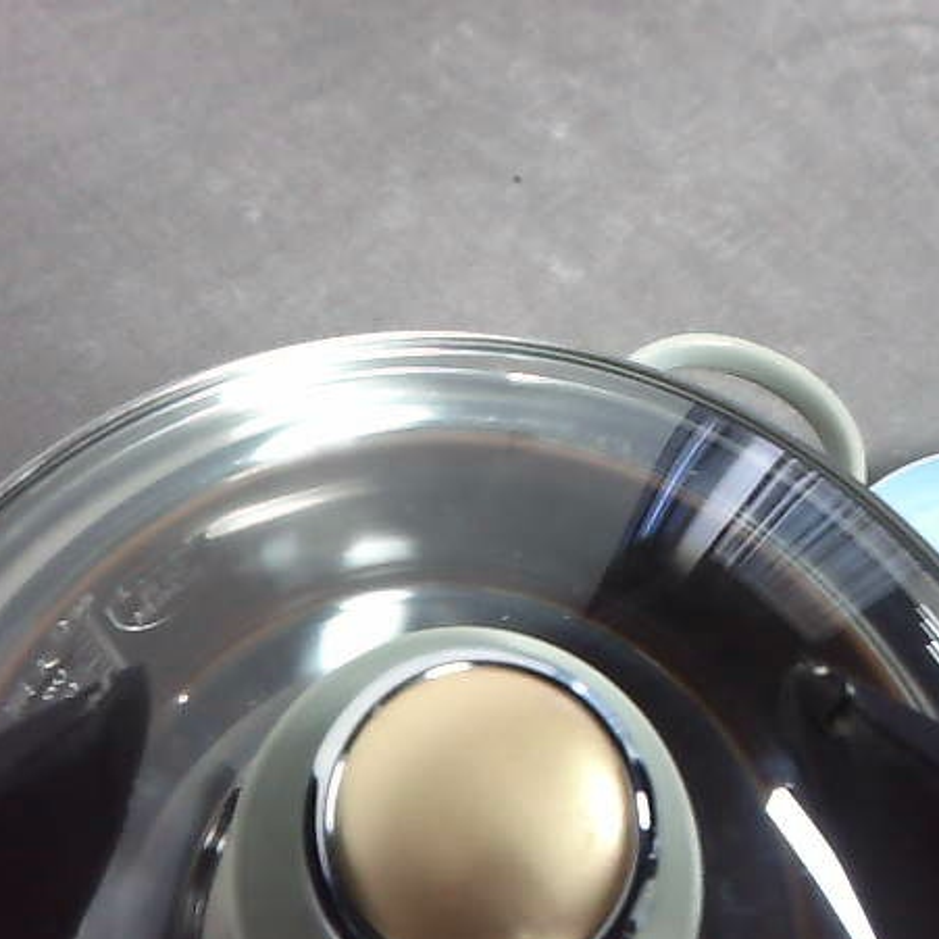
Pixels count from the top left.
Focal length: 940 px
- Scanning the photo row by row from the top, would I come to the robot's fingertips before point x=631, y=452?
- No.
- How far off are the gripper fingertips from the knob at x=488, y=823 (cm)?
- The fingertips are 1.8 centimeters from the knob at x=488, y=823.
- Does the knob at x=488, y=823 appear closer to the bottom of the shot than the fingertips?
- Yes.
